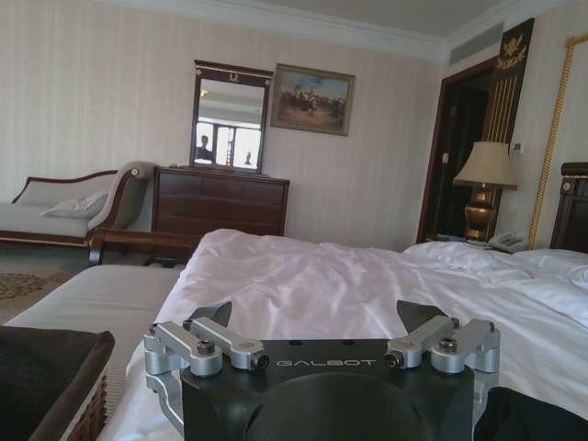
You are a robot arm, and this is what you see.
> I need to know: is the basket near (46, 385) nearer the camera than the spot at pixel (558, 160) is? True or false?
True.
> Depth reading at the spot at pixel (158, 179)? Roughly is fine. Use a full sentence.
The z-distance from the camera to the spot at pixel (158, 179) is 3.1 m.
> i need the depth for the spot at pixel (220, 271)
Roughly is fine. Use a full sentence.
From the lens, the spot at pixel (220, 271) is about 1.1 m away.
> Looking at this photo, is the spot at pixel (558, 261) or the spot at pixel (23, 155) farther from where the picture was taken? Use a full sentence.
Between the spot at pixel (558, 261) and the spot at pixel (23, 155), the greater distance from the camera belongs to the spot at pixel (23, 155).
